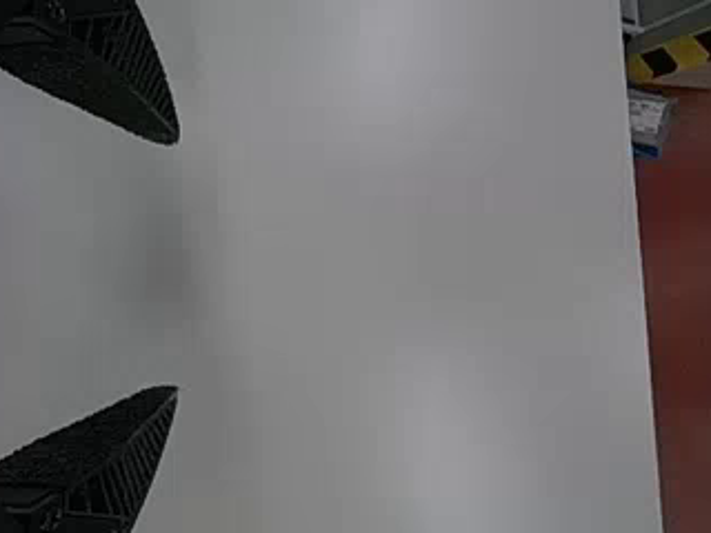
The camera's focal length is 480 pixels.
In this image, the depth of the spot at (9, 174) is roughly 0.19 m.
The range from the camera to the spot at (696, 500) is 2.20 m.
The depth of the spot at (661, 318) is 2.03 m.
